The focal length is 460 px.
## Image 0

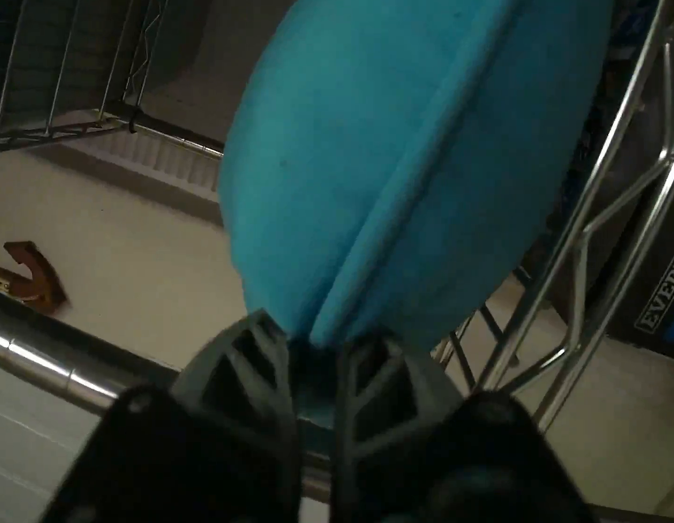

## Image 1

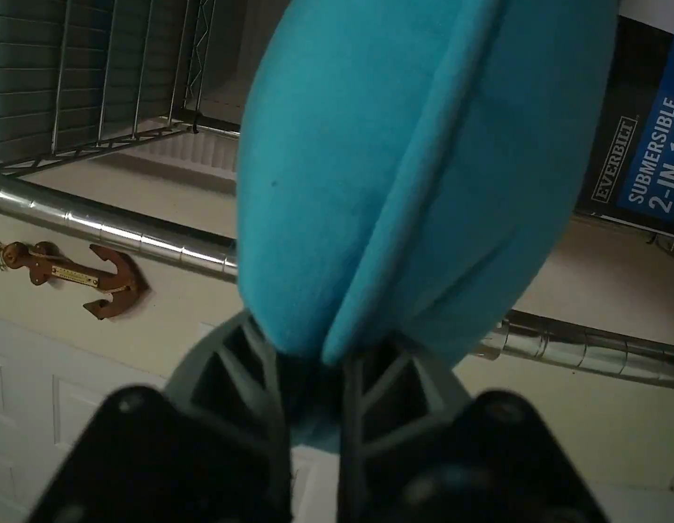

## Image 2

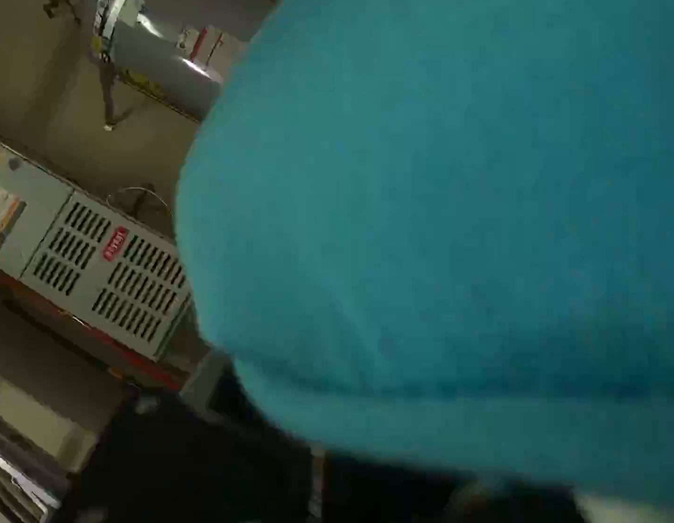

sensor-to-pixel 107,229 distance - 139.6cm
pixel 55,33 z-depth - 205.3cm
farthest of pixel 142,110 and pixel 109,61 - Pixel 142,110
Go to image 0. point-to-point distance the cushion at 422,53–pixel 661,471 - 99.4cm
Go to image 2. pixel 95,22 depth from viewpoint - 164.5cm
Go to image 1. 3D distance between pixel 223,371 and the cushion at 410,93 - 6.7cm
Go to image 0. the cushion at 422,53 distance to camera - 8.4cm
